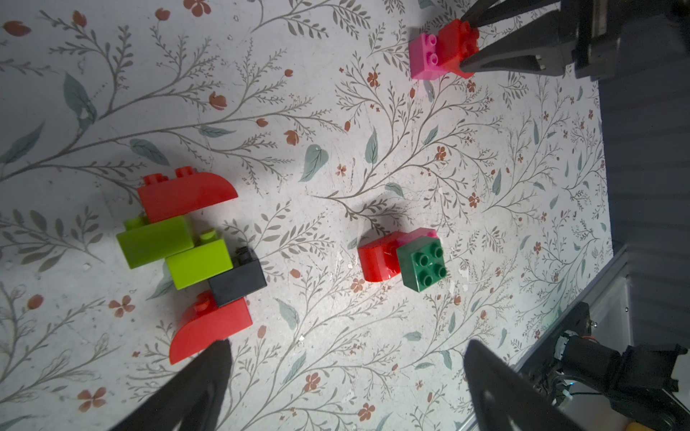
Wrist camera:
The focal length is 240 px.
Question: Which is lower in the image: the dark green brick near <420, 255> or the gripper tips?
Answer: the gripper tips

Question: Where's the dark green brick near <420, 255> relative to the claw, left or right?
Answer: right

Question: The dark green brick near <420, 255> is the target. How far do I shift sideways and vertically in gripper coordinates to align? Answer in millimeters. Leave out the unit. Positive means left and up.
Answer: (-59, -21)

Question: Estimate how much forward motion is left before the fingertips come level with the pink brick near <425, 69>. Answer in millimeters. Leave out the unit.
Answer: 203

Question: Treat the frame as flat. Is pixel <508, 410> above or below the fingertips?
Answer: below

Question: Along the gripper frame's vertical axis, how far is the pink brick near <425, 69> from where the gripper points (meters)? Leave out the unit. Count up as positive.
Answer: 0.100

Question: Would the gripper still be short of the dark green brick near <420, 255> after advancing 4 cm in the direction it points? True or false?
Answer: true

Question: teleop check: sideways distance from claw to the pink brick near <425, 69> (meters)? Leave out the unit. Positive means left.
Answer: -0.078

